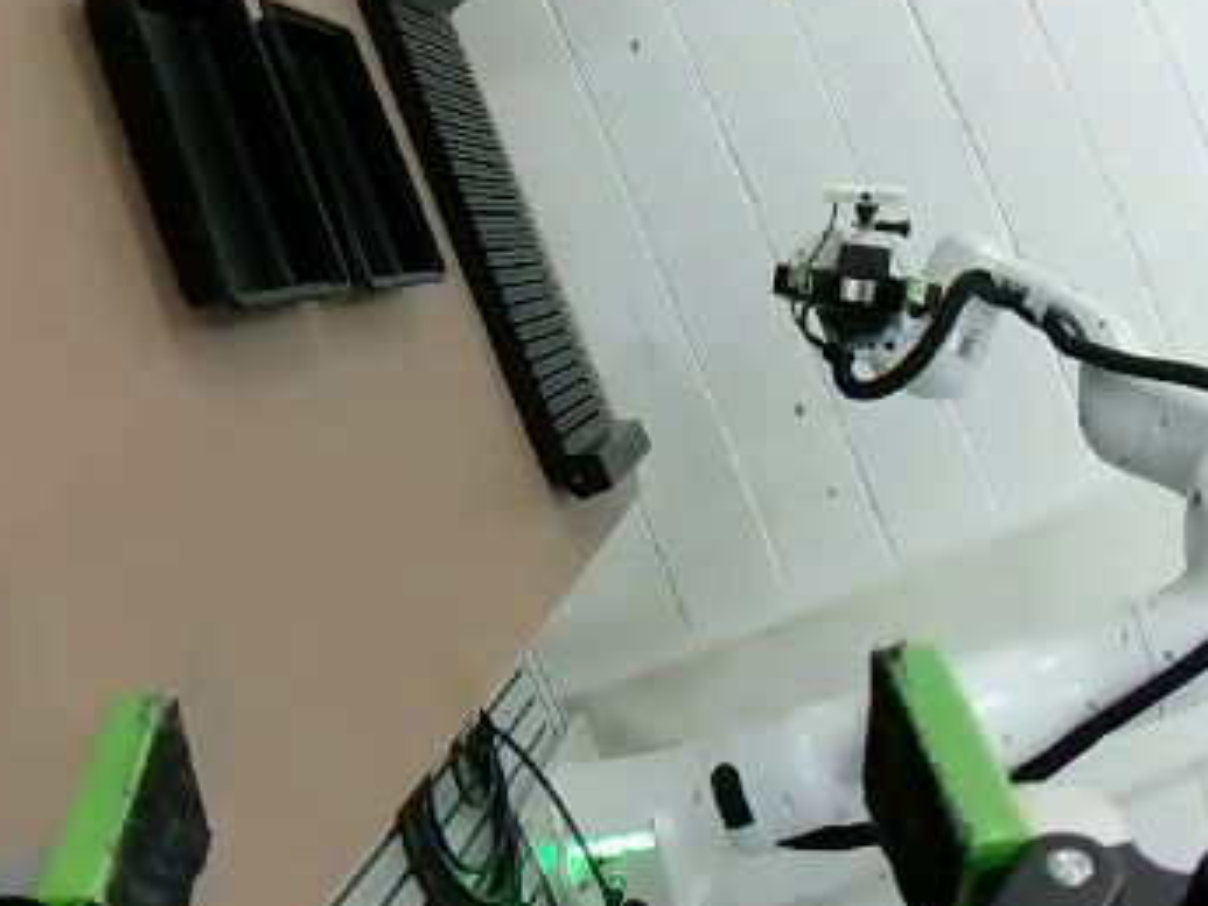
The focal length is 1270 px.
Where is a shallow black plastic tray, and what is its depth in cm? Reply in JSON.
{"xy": [309, 40], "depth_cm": 78.5}
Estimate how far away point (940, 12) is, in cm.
205.0
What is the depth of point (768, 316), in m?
2.132
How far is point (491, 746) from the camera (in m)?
0.981
